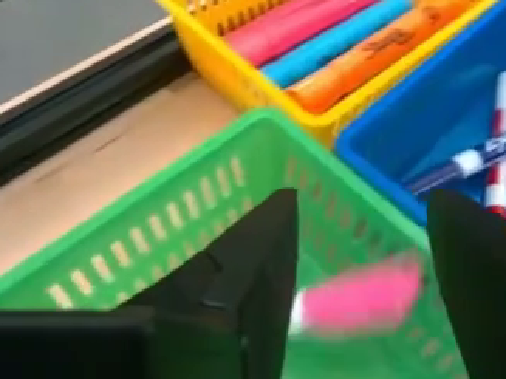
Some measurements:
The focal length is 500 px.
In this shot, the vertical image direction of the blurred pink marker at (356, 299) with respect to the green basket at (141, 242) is down.
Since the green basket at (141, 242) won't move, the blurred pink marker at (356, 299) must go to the left in the image to meet it.
